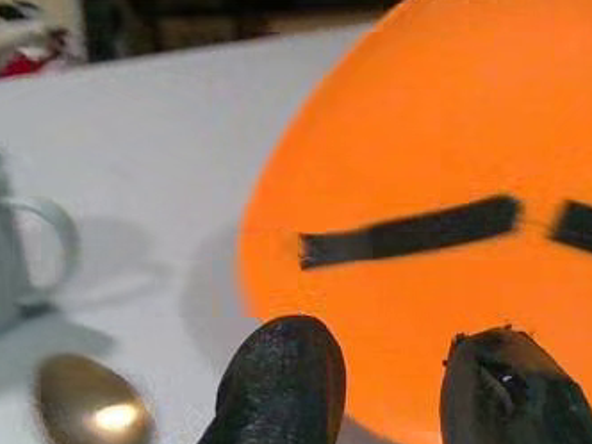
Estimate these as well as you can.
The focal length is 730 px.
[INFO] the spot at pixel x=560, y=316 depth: 10 inches.
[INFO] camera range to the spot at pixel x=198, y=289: 15 inches.
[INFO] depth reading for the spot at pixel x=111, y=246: 17 inches.
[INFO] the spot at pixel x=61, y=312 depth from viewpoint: 15 inches.
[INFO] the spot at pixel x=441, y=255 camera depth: 11 inches.
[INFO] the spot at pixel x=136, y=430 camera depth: 11 inches.
